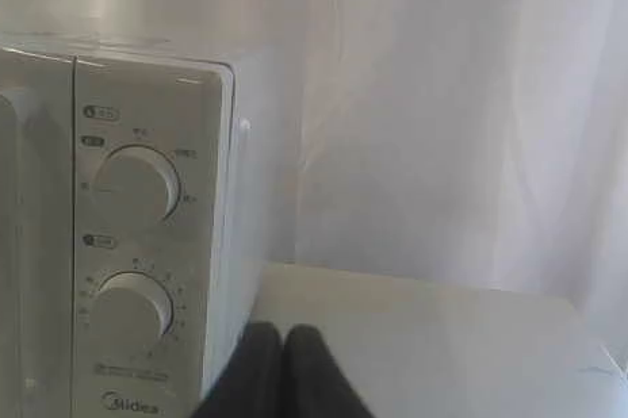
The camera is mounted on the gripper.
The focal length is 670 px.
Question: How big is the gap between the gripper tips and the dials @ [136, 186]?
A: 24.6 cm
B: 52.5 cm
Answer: A: 24.6 cm

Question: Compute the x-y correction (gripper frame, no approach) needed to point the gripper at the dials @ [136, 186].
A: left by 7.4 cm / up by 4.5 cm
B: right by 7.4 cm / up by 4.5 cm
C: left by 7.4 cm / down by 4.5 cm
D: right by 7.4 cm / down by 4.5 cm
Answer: C: left by 7.4 cm / down by 4.5 cm

